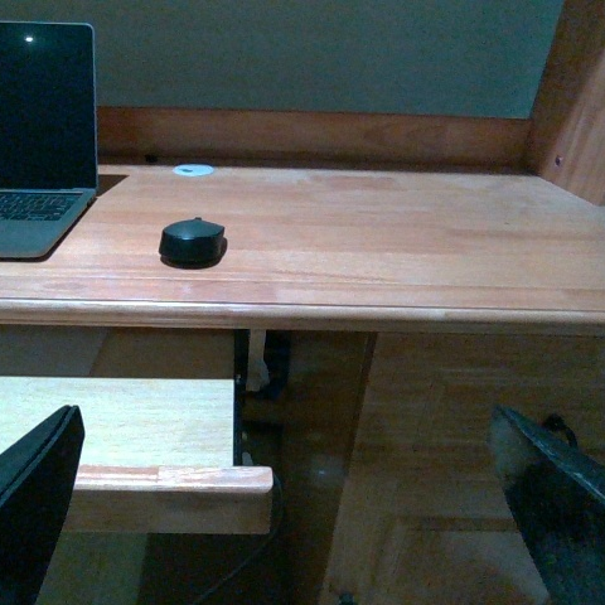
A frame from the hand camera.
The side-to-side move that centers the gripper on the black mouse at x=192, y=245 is 4.8 centimeters left.
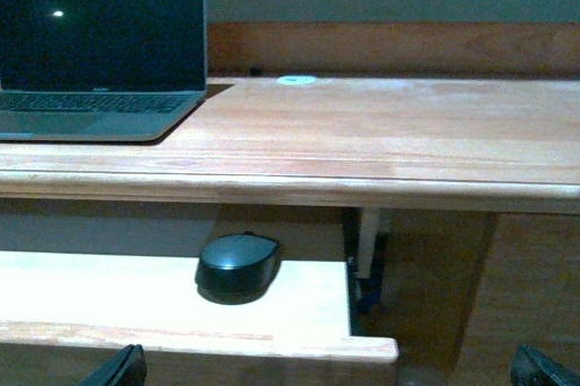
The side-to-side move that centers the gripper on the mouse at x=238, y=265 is 4.1 centimeters left.
